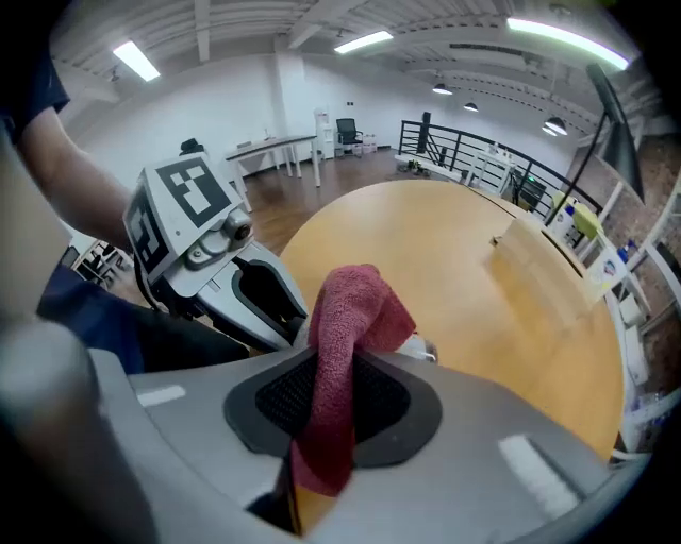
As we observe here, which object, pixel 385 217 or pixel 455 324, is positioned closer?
pixel 455 324

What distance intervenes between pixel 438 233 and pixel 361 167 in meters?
3.340

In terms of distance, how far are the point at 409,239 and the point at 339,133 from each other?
13.679ft

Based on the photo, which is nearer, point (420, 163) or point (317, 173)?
point (317, 173)

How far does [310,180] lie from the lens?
2.602 metres

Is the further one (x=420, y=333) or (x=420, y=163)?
(x=420, y=163)

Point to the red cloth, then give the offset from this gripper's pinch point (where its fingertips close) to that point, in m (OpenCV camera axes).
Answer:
[350, 307], offset (0.016, -0.026, -0.002)

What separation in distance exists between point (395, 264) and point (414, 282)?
45mm

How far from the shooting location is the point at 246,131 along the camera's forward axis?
2.357 m

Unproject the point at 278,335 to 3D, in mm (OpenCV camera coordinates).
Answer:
(-53, 61, 133)

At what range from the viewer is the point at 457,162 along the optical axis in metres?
2.500

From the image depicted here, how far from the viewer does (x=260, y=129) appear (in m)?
2.460

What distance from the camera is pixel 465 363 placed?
148mm

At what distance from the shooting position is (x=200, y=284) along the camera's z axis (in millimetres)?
98

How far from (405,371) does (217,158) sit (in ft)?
13.422

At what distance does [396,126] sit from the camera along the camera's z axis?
11.708 ft

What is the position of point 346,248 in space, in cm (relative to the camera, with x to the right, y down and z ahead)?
(1.6, -3.5, 29.3)

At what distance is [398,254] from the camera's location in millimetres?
276
